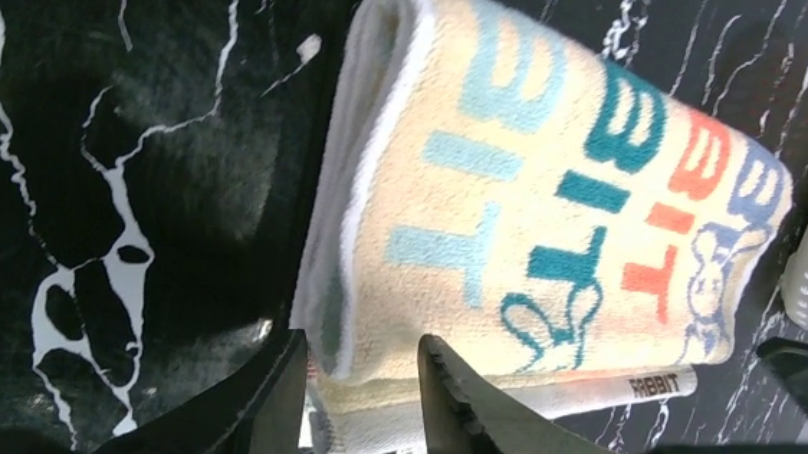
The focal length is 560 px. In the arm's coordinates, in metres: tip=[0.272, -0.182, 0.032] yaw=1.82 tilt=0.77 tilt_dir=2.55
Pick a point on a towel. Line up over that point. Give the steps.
Towel: pixel (528, 207)
Where the gripper would land: (360, 348)
Gap right in the image ≈ 0.067 m
Gap up in the image ≈ 0.028 m
Image right, in the arm's axes = (cos(yaw), sin(yaw)) = (cos(1.82), sin(1.82)) = (-0.247, 0.969)
Image up, in the arm's axes = (-sin(yaw), cos(yaw)) = (-0.969, -0.247)
Move = gap right × image right + gap up × image up = 0.067 × (-0.247, 0.969) + 0.028 × (-0.969, -0.247) = (-0.044, 0.058) m
New position = tip + move = (0.272, -0.182) + (-0.044, 0.058) = (0.228, -0.124) m
Distance to move = √((-0.044)² + 0.058²) = 0.073 m
Lined up before the move (within 0.02 m)? 0.073 ≥ 0.02, so no
